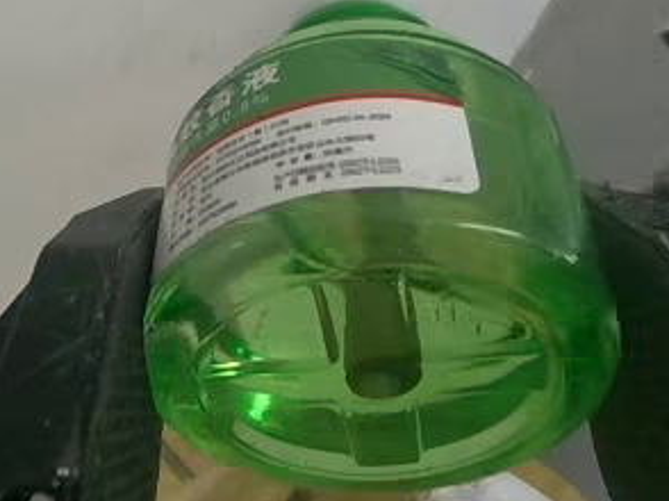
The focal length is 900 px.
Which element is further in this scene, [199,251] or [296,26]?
[296,26]

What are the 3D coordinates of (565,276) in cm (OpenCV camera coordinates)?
(1.9, 0.2, 7.6)

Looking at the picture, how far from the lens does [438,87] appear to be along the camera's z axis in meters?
0.080

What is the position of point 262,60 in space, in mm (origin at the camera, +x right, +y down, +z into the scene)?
(-7, -18, 86)

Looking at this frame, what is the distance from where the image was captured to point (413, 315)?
3.08 inches

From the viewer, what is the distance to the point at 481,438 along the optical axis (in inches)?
3.57

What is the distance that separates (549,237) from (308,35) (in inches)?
1.20

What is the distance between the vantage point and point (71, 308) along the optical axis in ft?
0.236

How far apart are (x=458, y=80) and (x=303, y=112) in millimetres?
15

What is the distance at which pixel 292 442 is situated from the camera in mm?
90

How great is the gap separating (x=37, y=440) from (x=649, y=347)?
0.160ft

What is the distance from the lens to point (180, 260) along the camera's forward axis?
0.076m

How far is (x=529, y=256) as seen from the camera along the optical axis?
0.241 feet

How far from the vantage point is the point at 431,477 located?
0.311 ft

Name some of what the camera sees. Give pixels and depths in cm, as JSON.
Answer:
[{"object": "green liquid bottle", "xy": [381, 251], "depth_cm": 7.3}]

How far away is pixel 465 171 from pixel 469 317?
13mm
